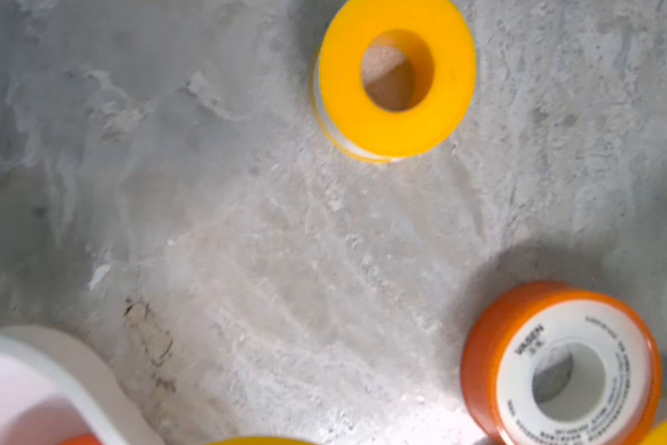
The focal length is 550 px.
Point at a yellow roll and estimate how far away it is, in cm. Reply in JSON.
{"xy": [400, 21], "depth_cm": 19.9}
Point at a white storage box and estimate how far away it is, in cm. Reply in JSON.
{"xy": [14, 389], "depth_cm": 22.6}
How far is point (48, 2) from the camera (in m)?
0.22
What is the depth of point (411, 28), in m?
0.20
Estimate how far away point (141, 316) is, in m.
0.23
